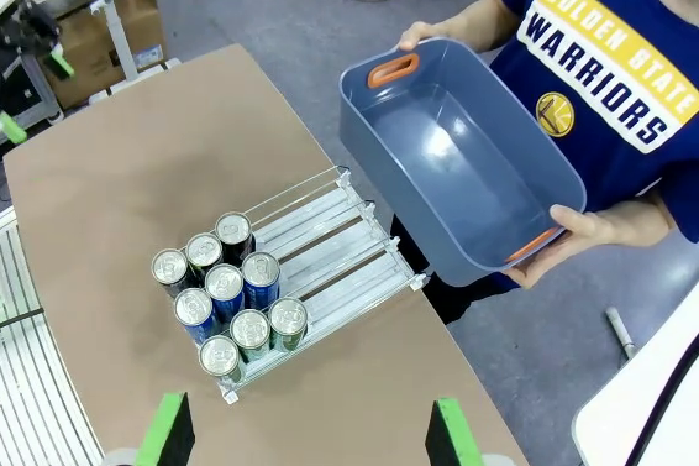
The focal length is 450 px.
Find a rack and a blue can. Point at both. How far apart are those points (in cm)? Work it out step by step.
Rack: pixel (341, 262), depth ~ 75.2 cm
Blue can: pixel (195, 312), depth ~ 57.1 cm
Gap in the image plane ~ 21.8 cm
Depth gap = 75.2 - 57.1 = 18.1 cm
Distance = sqrt(gap in the image plane**2 + depth gap**2) = sqrt(21.8**2 + 18.1**2) = 28.3 cm
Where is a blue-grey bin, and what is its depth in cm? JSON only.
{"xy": [461, 161], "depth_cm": 56.6}
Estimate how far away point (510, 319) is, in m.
1.704
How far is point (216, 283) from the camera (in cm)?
58.6
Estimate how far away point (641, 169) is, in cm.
47.2
